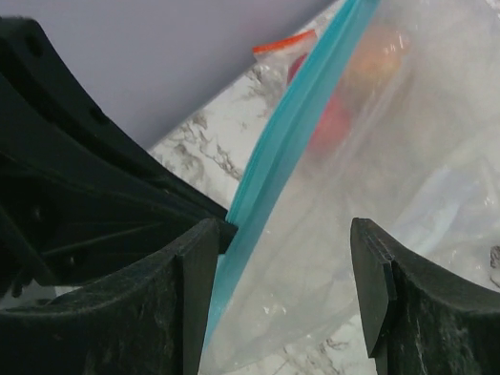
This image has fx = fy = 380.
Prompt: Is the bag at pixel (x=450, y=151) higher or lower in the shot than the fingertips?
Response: Higher

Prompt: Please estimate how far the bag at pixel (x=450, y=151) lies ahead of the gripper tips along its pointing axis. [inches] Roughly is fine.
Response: 9 in

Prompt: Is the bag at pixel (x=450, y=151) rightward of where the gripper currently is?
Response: Yes

